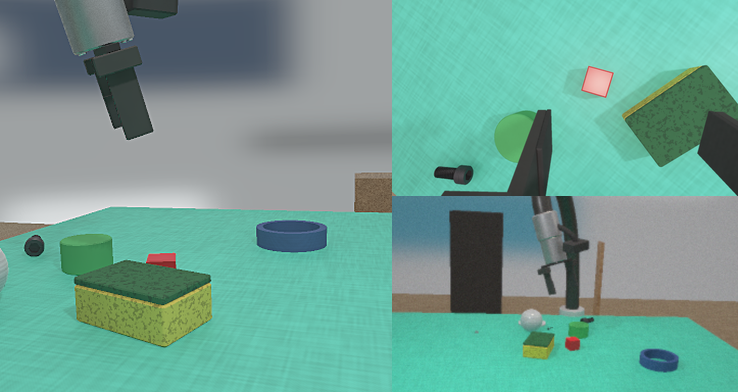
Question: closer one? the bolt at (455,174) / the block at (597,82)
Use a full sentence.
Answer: Between the bolt at (455,174) and the block at (597,82), the lens is nearest to the block.

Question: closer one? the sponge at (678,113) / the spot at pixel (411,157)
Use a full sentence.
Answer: Between the sponge at (678,113) and the spot at pixel (411,157), the lens is nearest to the sponge at (678,113).

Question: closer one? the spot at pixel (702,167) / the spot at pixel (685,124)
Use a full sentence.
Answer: Between the spot at pixel (702,167) and the spot at pixel (685,124), the lens is nearest to the spot at pixel (685,124).

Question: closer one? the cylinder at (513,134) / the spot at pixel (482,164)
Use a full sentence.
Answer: Between the cylinder at (513,134) and the spot at pixel (482,164), the lens is nearest to the cylinder at (513,134).

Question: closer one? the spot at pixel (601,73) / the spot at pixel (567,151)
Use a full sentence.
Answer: Between the spot at pixel (601,73) and the spot at pixel (567,151), the lens is nearest to the spot at pixel (601,73).

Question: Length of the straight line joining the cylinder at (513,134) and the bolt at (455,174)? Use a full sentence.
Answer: The Euclidean distance from the cylinder at (513,134) to the bolt at (455,174) measures 108 millimeters.

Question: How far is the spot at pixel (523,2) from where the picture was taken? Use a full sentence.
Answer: The distance between the lens and the spot at pixel (523,2) is 266 millimeters.

